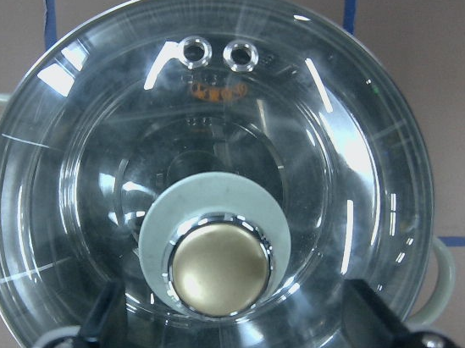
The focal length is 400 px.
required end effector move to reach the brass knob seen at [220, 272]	left by 0.005 m, up by 0.011 m, back by 0.003 m
